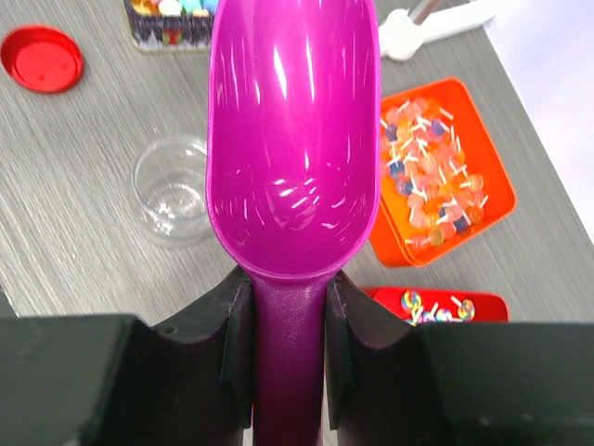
Farther one, pixel 39,158 or pixel 458,228?
=> That would be pixel 458,228.
Depth to pixel 67,167, please.
=> Its depth is about 335 millimeters.
Distance of pixel 546,144 from camera < 1000 millimeters?
=> yes
Pixel 271,276 — depth?
=> 110 millimeters or so.
Please report the distance between the lens and pixel 345,44.
=> Roughly 123 millimeters from the viewpoint.
